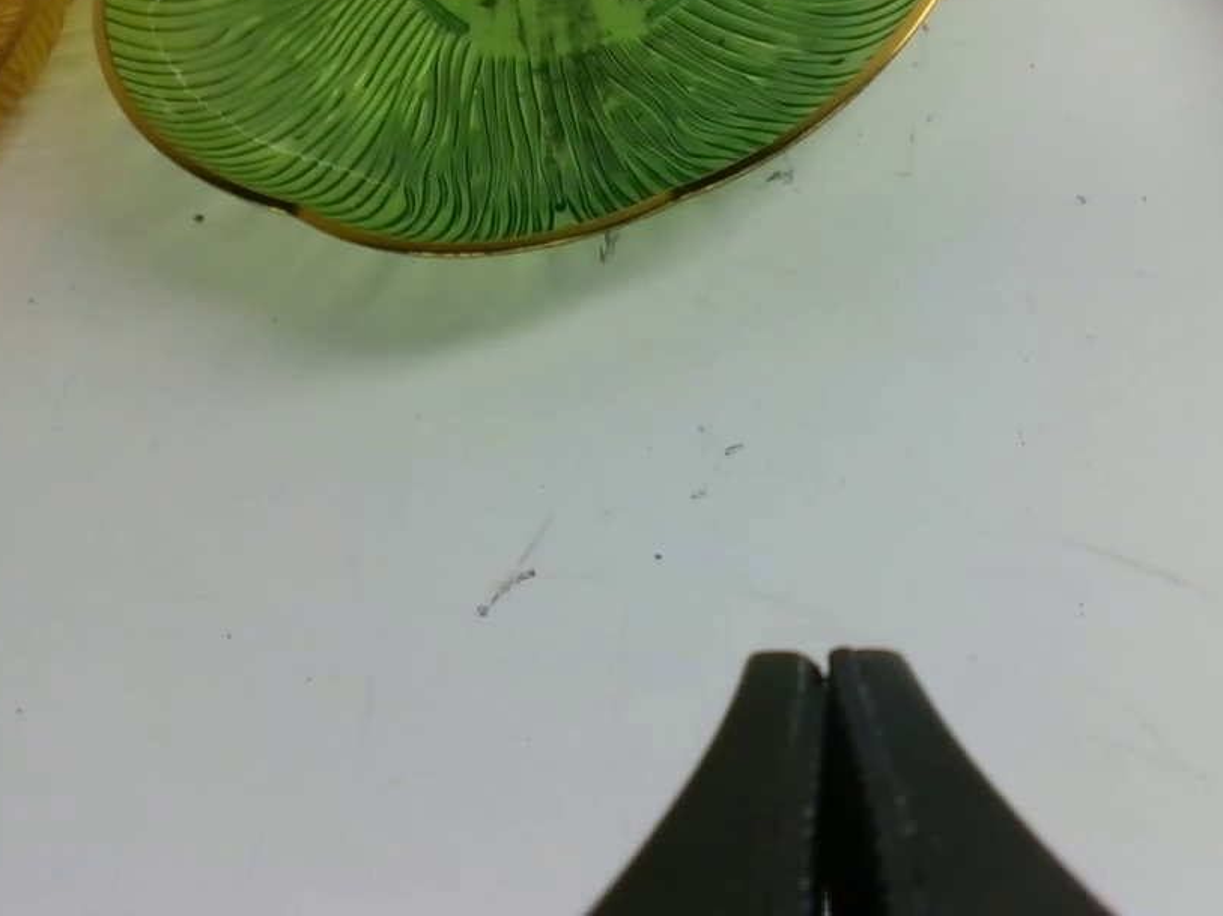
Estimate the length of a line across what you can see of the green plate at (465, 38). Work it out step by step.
Actual size ≈ 20.2 cm
Edge pixels: (98, 42), (901, 42)
Size in pixels = 901 - 98 = 803 px
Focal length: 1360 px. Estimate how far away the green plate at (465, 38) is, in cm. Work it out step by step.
Distance from the camera = focal length · actual size / size in pixels = 1360 · 20.2 / 803 = 34.2 cm
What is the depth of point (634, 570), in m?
0.320
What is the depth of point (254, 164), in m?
0.338
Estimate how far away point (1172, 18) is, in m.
0.330
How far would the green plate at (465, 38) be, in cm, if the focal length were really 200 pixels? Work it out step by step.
Distance from the camera = focal length · actual size / size in pixels = 200 · 20.2 / 803 = 5.0 cm
